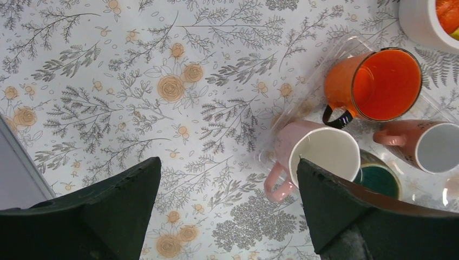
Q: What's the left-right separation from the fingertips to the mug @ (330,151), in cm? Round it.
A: 13 right
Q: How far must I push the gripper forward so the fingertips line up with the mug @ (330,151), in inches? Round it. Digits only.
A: 4
